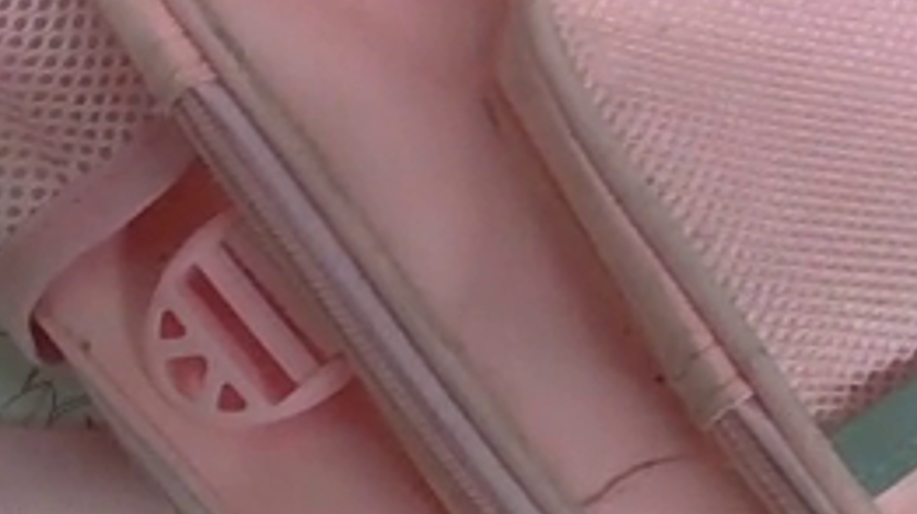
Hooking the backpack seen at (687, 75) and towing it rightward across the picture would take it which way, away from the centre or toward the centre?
away from the centre

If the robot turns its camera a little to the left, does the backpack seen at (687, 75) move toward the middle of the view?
no

